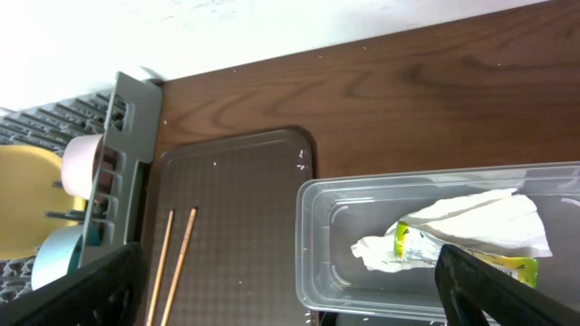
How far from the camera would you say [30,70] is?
1.901ft

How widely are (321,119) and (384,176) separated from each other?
0.181 meters

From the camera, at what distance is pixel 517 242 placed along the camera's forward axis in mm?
307

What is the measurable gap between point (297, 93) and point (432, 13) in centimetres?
22.9

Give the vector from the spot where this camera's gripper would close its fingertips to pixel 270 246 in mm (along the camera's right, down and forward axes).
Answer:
(-24, 87, 326)

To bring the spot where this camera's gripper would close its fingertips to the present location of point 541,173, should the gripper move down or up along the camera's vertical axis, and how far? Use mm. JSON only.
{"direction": "up", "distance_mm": 24}

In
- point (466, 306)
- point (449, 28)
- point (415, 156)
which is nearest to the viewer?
point (466, 306)

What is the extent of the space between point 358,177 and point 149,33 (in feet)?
1.349

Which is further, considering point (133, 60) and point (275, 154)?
point (133, 60)

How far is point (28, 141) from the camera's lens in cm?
65.9

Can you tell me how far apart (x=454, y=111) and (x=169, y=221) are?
1.523ft

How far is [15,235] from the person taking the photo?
45.7 cm

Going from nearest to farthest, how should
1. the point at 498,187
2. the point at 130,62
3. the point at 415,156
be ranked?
1. the point at 498,187
2. the point at 415,156
3. the point at 130,62

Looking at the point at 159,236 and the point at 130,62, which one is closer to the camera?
the point at 159,236

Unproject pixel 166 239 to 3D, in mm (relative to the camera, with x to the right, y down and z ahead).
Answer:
(-200, 129, 484)

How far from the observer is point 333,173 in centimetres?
42.5

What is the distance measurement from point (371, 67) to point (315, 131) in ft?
0.432

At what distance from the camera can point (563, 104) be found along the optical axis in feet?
1.150

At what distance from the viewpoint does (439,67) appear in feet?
1.366

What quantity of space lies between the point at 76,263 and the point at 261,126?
33.5 centimetres

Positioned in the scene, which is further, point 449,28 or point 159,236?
point 159,236

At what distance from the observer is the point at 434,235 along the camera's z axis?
330 mm

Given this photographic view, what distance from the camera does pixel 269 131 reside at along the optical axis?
48.1 centimetres

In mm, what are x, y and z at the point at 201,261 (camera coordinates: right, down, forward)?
(-132, 154, 453)

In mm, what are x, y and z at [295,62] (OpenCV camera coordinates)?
(15, -172, 506)

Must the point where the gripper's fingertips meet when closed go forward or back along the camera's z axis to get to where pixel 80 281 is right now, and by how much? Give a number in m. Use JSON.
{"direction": "back", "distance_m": 0.027}

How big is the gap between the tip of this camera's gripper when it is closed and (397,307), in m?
0.287
